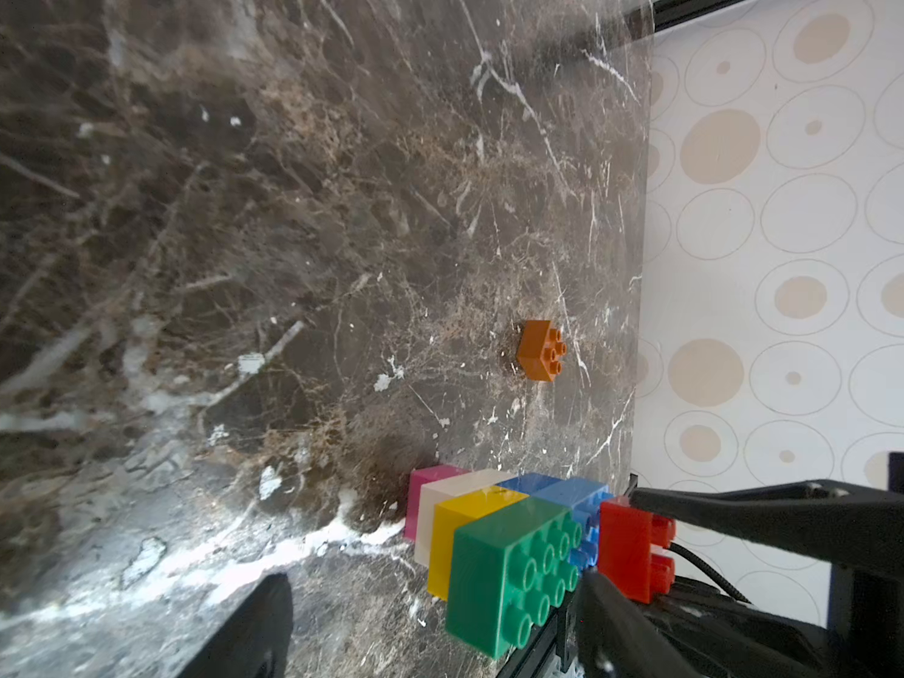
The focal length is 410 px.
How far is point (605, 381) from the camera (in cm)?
51.7
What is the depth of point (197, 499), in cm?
12.3
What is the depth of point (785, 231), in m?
0.603
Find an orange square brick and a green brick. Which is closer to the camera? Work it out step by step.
Orange square brick: pixel (542, 347), depth ≈ 28.9 cm
Green brick: pixel (513, 573), depth ≈ 12.6 cm
Compare the depths: 12.6 < 28.9
Closer to the camera: green brick
